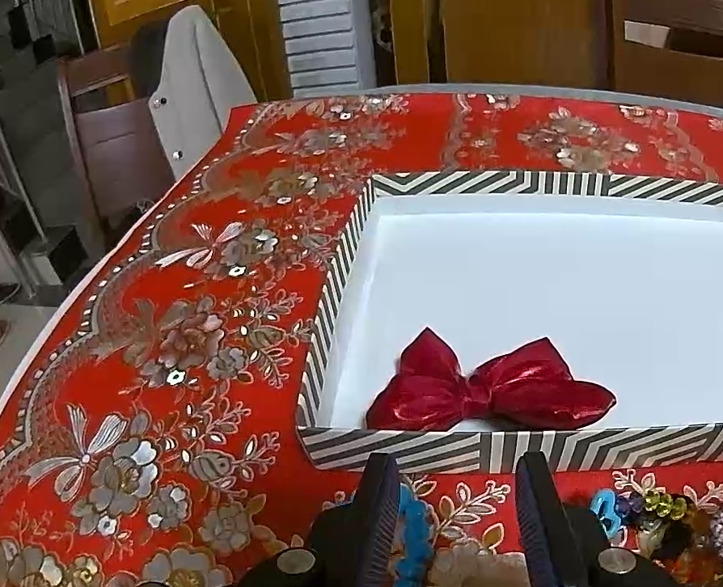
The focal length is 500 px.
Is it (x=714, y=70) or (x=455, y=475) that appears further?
(x=714, y=70)

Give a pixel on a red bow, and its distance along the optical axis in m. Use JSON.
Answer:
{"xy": [487, 383], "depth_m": 0.223}

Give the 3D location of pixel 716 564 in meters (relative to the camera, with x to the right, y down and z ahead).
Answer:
(0.139, 0.109, 0.139)

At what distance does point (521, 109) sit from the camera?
1.799 feet

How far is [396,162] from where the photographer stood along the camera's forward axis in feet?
1.54

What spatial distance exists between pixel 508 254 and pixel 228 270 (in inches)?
8.16

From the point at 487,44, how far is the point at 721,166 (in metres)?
0.70

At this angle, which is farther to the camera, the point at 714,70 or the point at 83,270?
the point at 83,270

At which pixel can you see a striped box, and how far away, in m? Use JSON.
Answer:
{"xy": [621, 442], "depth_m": 0.178}

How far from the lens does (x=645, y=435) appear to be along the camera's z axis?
0.17m

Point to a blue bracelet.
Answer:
(409, 556)

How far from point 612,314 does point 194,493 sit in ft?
0.84

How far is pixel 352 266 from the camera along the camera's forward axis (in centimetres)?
31.3

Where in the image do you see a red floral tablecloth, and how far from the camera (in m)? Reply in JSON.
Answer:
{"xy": [136, 410], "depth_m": 0.280}

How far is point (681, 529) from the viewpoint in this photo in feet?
0.52

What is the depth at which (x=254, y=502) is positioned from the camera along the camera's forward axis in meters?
0.22

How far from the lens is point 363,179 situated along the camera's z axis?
0.45 meters

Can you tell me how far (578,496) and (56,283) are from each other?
7.631ft

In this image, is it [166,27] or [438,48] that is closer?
[166,27]

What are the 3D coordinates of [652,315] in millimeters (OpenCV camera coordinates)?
(174, 11, 263)

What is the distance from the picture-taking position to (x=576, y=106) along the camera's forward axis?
0.54 metres
